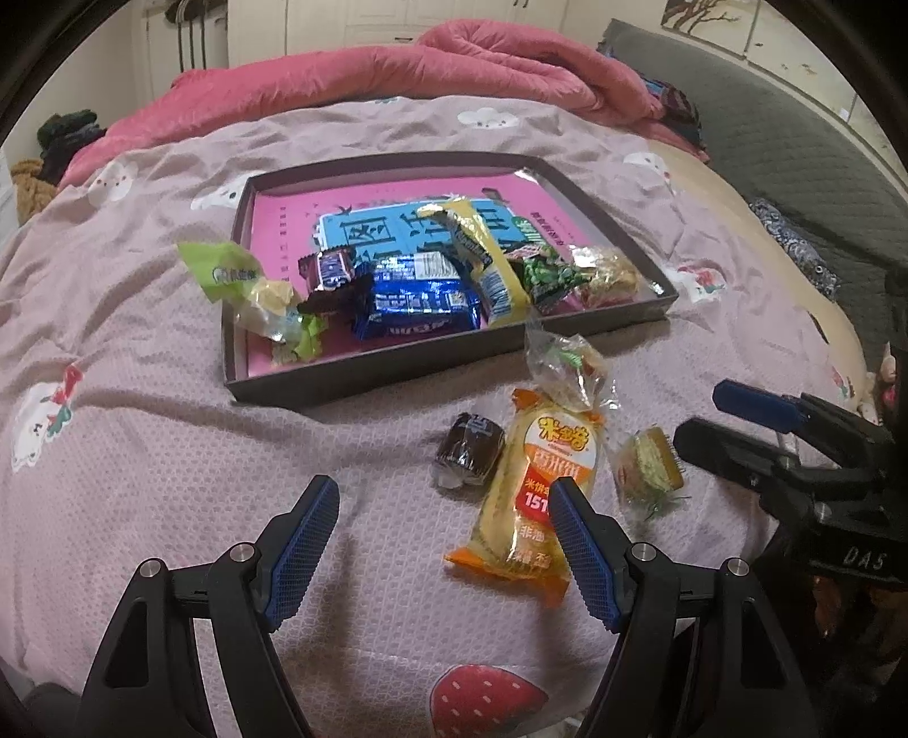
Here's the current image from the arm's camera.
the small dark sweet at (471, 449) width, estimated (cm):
2.6
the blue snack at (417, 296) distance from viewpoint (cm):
18.4
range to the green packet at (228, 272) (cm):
15.0
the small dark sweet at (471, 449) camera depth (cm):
15.2
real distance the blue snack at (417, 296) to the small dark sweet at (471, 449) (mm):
87
